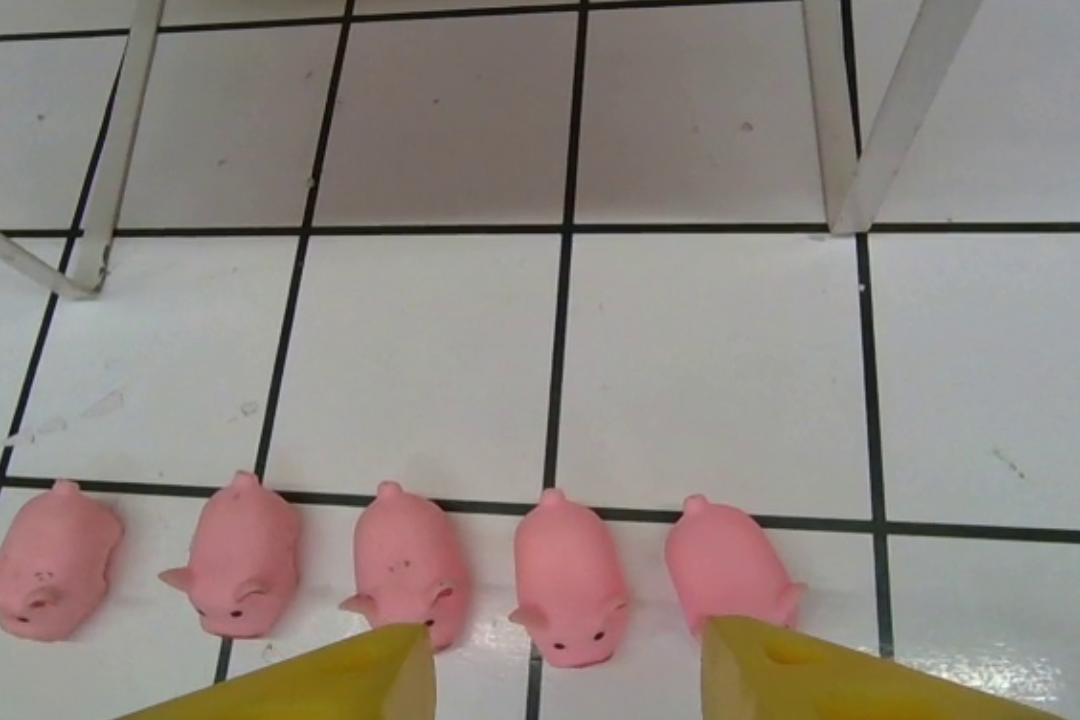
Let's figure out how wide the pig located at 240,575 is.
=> Somewhere near 35 mm.
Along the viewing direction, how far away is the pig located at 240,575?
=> 220 mm or so.
